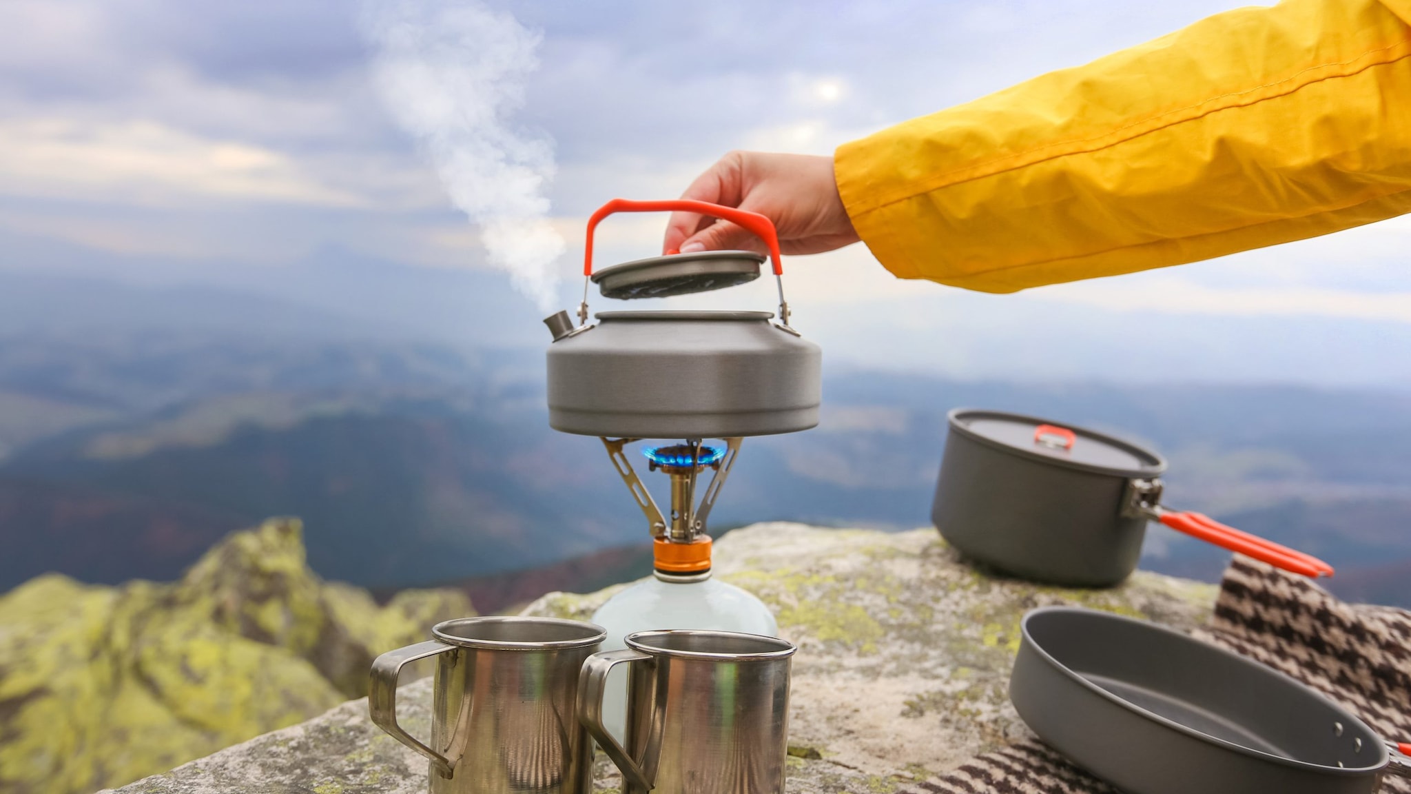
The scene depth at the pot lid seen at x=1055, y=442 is 809 mm.
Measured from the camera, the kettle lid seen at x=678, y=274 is 478 mm away.
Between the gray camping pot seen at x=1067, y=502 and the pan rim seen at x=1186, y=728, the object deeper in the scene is the gray camping pot.
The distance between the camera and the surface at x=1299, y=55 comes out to 518 mm.
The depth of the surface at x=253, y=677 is 1115 mm.
